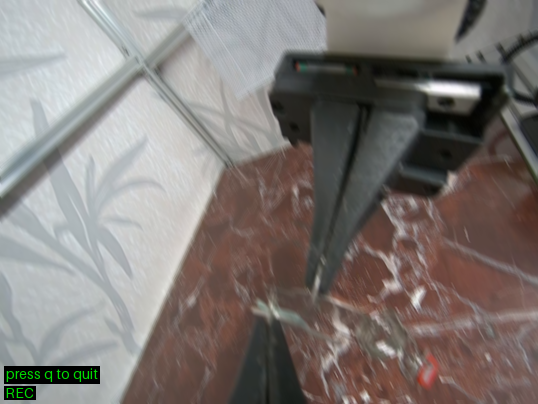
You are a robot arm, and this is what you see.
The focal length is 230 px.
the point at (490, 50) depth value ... 46.5 centimetres.
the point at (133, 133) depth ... 62.2 centimetres.
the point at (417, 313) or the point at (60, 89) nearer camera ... The point at (417, 313).
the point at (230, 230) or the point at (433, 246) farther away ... The point at (230, 230).
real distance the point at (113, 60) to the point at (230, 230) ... 52.6 centimetres.
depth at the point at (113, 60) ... 60.1 centimetres.
